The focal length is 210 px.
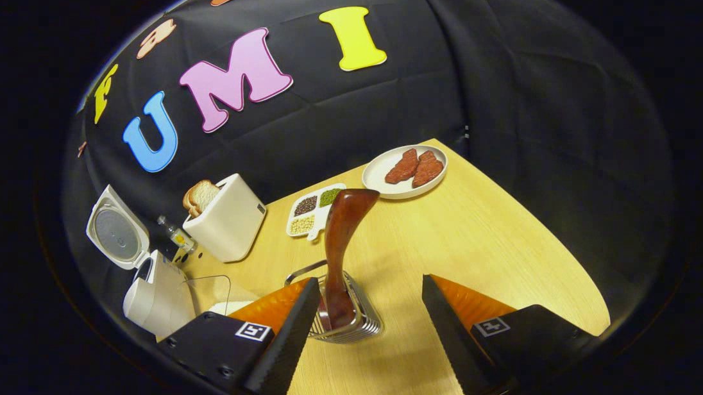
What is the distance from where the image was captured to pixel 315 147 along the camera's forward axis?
0.67 meters

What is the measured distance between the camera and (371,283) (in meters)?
0.28

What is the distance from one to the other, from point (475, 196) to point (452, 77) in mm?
568

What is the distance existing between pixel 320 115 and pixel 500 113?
1.987ft

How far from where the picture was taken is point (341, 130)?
2.119ft

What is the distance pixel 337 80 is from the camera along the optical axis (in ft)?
1.79

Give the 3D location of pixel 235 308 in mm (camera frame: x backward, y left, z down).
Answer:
(-305, 237, 250)

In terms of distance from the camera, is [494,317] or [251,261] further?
[251,261]

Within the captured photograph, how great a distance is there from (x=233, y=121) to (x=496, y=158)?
0.96 metres

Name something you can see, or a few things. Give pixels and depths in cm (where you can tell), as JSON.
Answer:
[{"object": "clear rice container", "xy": [217, 292]}, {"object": "small bottle", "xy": [174, 237]}, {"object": "dark wooden spoon", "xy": [342, 237], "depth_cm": 15.7}, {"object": "white toaster", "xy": [226, 224], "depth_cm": 42.3}, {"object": "wooden table", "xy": [502, 261], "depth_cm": 21.2}, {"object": "metal chopstick holder", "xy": [344, 317], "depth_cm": 16.8}]

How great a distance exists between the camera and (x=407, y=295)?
0.24 m

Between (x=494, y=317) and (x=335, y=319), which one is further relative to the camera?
(x=335, y=319)

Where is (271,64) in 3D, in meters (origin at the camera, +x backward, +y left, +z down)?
(-0.482, 0.266, -0.467)

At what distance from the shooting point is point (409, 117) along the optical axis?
644 mm

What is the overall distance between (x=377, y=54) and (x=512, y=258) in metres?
0.70

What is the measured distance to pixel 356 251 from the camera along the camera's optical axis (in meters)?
0.34

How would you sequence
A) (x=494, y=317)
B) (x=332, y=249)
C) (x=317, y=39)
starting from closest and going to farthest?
1. (x=494, y=317)
2. (x=332, y=249)
3. (x=317, y=39)

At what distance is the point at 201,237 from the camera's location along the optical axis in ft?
1.29
